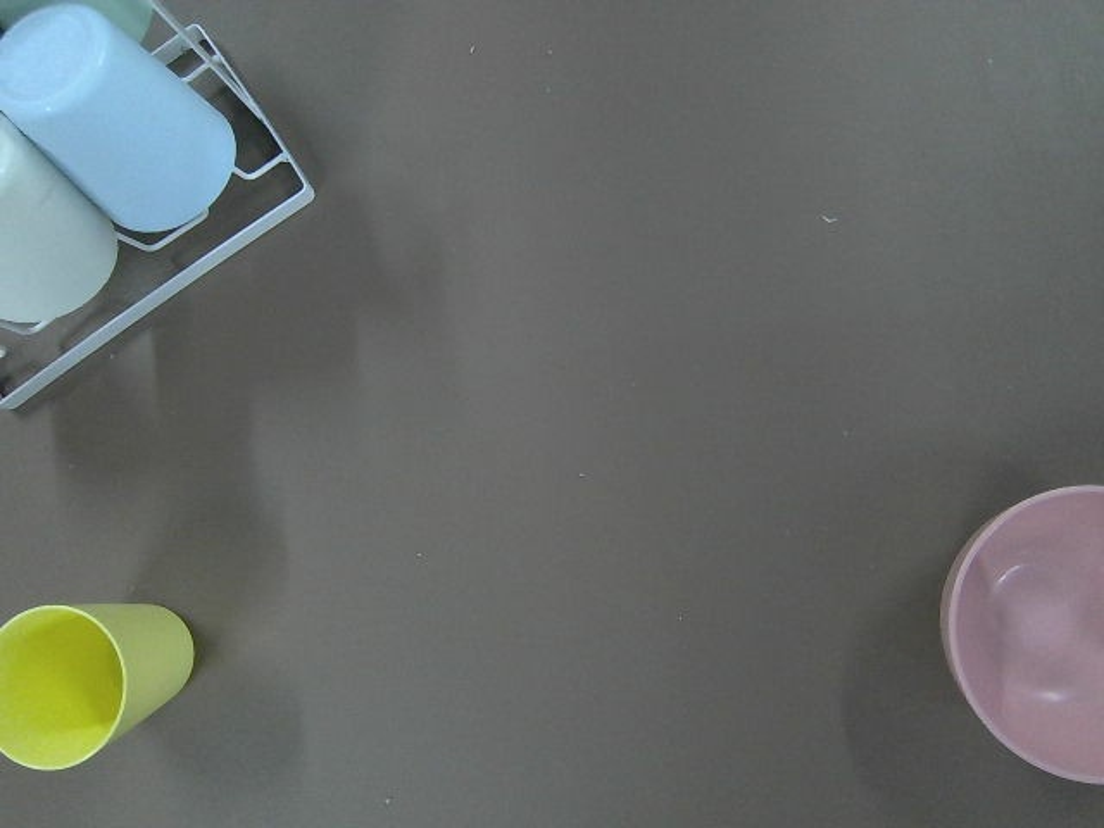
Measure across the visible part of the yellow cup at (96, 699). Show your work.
True size ≈ 7.3 cm
Edge pixels: (96, 604), (96, 751)
Apparent size = 751 - 604 = 147 px
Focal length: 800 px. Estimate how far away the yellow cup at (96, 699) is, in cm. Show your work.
Distance = focal length × true size / apparent size = 800 × 7.3 / 147 = 39.7 cm
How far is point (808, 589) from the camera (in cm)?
42.5
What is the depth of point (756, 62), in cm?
45.6
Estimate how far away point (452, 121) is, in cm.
46.6
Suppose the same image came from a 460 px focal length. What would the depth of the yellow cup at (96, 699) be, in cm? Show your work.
Distance = focal length × true size / apparent size = 460 × 7.3 / 147 = 22.8 cm
